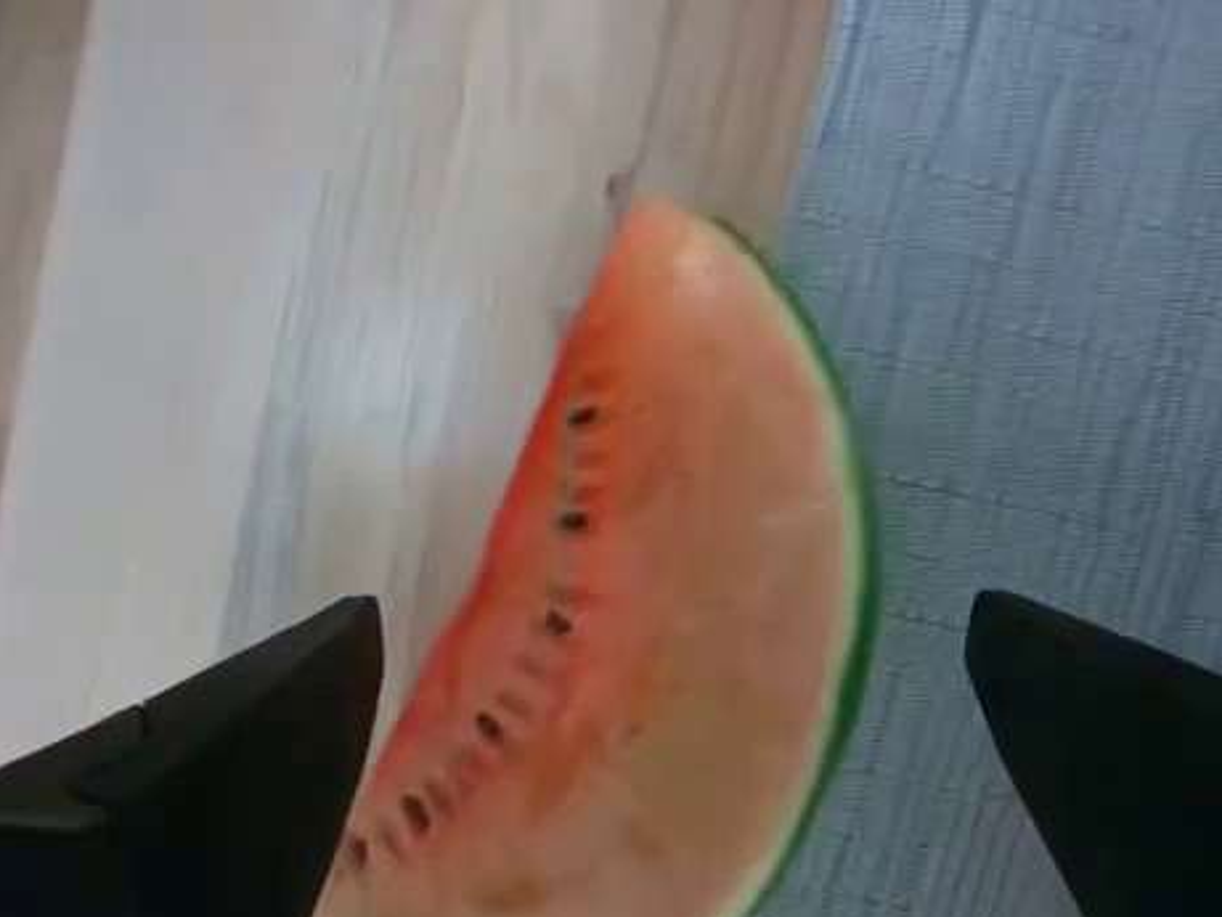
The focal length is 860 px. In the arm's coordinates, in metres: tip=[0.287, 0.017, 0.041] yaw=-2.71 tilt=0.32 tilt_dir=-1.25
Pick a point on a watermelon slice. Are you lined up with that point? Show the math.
Watermelon slice: at (653, 610)
Going straight down, the gripper lands at: (662, 613)
Offset right in the picture ≈ -0.001 m
Offset up in the picture ≈ 0.000 m
Picture right, in the arm's axes = (cos(yaw), sin(yaw)) = (cos(-2.71), sin(-2.71)) = (-0.908, -0.418)
Picture up, in the arm's axes = (-sin(yaw), cos(yaw)) = (0.418, -0.908)
Move = offset right × picture right + offset up × picture up = -0.001 × (-0.908, -0.418) + 0.000 × (0.418, -0.908) = (0.001, 0.000) m
Target = tip + move = (0.287, 0.017) + (0.001, 0.000) = (0.288, 0.017) m
Distance to move = √(0.001² + 0.000²) = 0.001 m
Lined up (within 0.02 m)? 0.001 < 0.02, so yes
